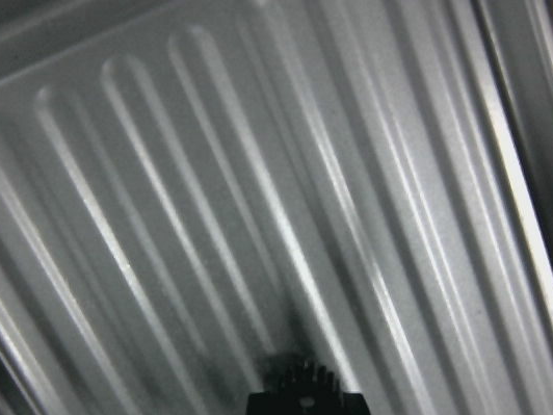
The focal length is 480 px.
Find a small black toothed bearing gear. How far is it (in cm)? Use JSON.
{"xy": [308, 395], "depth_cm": 15.0}
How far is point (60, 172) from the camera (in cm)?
14.4
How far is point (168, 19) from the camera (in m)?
0.136
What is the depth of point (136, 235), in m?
0.149
